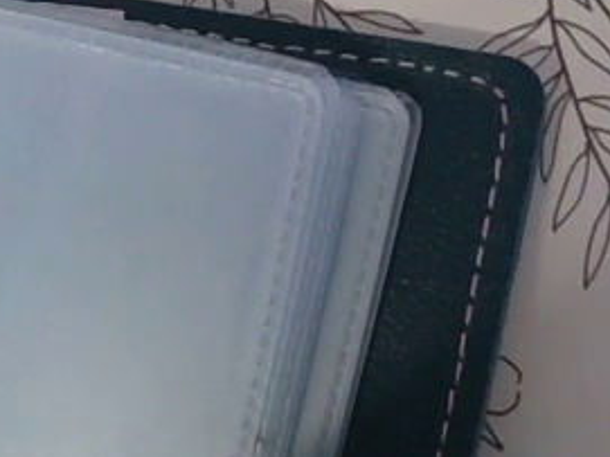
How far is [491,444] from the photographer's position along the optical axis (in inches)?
3.87

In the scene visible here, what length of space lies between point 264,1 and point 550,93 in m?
0.033

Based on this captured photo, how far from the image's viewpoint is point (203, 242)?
0.321 feet

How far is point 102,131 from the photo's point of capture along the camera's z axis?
0.328 feet

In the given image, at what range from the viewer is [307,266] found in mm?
95

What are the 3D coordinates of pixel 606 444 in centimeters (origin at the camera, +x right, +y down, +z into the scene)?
(3.0, 2.1, 9.5)

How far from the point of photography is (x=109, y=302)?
0.101 m

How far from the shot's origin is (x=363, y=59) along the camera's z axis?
0.328 feet

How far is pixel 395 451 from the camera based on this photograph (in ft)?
0.317

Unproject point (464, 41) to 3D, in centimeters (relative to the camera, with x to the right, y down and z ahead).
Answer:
(1.6, -1.9, 9.8)

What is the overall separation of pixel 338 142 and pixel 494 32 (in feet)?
0.065

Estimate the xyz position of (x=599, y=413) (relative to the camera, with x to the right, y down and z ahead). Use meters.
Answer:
(0.029, 0.018, 0.095)

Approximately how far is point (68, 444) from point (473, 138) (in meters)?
0.053

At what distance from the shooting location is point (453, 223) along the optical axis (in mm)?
95

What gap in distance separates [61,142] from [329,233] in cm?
3.0

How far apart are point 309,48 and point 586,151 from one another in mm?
31

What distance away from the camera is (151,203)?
99 millimetres
